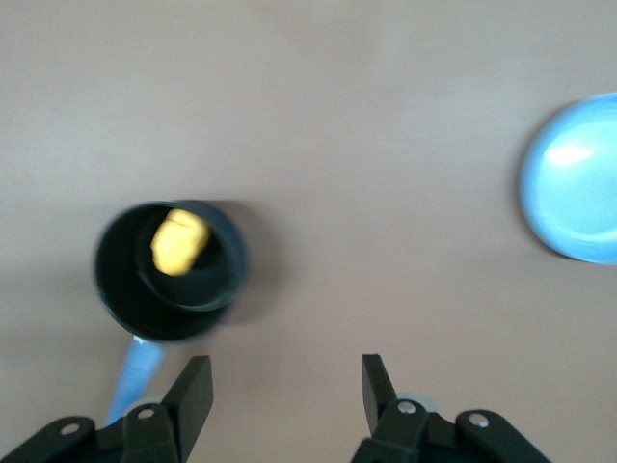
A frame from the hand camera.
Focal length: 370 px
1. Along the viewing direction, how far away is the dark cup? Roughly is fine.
489 millimeters
